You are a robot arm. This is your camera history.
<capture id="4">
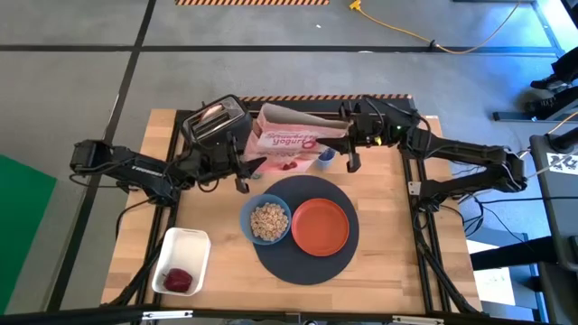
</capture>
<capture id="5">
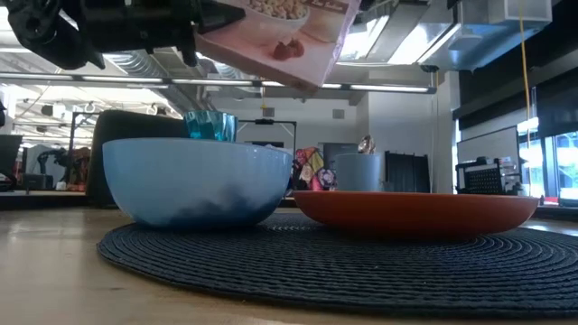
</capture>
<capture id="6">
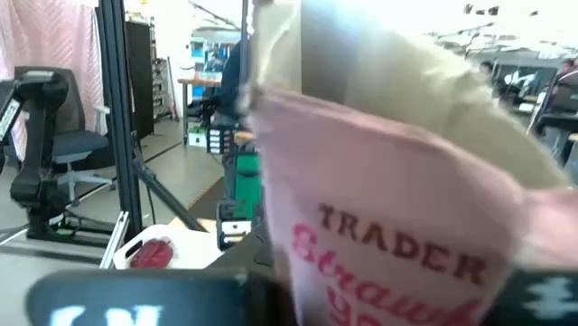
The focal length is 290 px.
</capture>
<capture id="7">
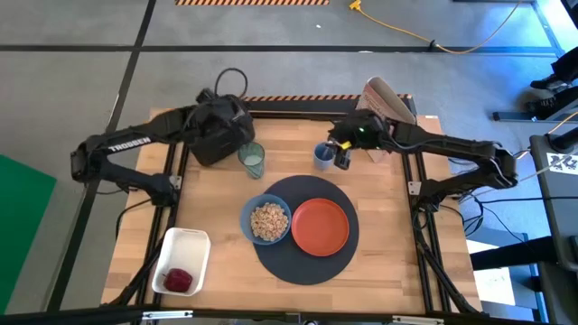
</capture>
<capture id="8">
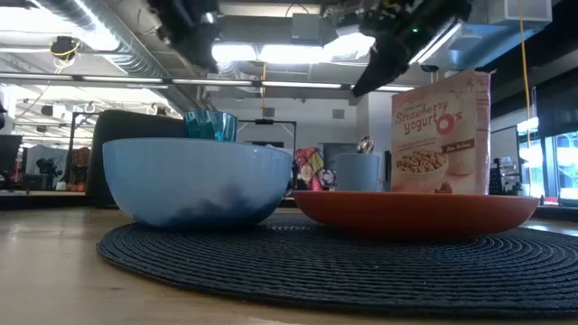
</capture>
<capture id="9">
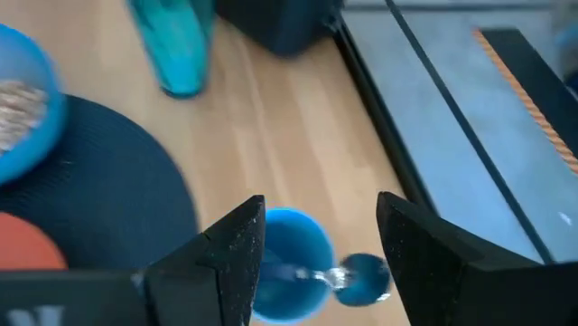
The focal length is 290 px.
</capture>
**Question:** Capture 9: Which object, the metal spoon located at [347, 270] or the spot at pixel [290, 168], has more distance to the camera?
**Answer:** I think the spot at pixel [290, 168].

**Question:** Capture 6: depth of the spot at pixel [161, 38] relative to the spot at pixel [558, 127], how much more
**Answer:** About 1.26 m.

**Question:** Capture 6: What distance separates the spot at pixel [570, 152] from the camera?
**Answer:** The camera is 3.03 m from the spot at pixel [570, 152].

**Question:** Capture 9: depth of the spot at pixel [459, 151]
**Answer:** Estimated at 1.55 m.

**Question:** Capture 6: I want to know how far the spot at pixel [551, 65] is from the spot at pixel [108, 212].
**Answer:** I get 5.52 m.

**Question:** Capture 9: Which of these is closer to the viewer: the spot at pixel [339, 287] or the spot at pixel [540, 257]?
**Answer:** The spot at pixel [339, 287] is closest.

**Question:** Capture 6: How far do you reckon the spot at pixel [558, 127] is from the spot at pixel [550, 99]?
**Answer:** roughly 0.33 m

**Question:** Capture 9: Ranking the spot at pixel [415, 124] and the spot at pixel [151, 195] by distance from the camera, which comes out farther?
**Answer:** the spot at pixel [415, 124]

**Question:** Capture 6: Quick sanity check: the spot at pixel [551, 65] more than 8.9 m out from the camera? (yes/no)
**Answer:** No.

